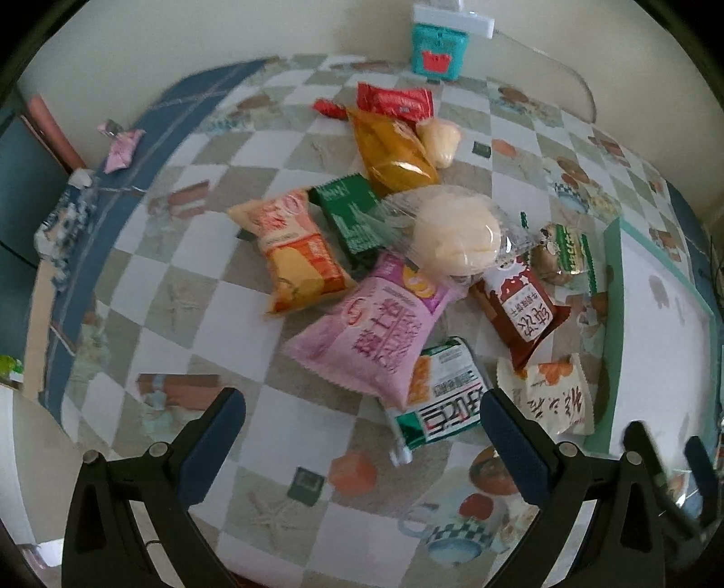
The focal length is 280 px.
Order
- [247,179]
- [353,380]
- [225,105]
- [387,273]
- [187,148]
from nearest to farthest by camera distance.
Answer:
[353,380] < [387,273] < [247,179] < [187,148] < [225,105]

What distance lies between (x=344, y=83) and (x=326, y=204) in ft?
0.842

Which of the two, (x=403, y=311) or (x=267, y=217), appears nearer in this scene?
(x=403, y=311)

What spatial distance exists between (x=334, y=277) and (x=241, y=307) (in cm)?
7.7

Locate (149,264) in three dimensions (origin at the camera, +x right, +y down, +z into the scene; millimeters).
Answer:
(-202, -44, 207)

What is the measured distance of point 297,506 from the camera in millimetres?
145

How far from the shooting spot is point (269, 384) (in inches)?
6.81

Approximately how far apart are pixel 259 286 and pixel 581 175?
377mm

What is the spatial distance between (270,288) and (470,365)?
0.144m

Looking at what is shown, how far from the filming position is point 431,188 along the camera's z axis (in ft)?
0.489

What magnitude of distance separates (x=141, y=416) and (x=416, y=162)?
0.975ft

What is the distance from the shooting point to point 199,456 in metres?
0.064

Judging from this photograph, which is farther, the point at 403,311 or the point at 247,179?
the point at 247,179

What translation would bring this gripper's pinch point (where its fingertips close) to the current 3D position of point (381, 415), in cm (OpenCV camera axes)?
(1.3, 3.1, 3.5)

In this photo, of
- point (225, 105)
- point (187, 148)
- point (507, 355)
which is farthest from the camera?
point (225, 105)

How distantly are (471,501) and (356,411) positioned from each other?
0.103 m

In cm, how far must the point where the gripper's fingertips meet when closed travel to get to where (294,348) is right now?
3.6

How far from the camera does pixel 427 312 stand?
14.6cm

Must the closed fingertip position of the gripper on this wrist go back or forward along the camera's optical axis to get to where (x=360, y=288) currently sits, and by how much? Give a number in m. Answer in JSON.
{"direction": "forward", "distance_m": 0.020}

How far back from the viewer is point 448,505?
0.468 feet

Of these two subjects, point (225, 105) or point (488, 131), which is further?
point (225, 105)

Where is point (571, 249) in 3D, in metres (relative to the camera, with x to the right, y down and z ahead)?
(0.171, -0.050, 0.174)

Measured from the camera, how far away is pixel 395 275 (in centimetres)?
15.4

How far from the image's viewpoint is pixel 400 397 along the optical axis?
0.398ft

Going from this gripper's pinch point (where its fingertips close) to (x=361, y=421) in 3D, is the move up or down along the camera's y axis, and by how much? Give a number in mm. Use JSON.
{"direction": "down", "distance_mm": 34}

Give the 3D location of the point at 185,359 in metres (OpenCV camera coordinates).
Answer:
(-0.134, 0.037, 0.179)

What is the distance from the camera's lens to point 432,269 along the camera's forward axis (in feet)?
0.478
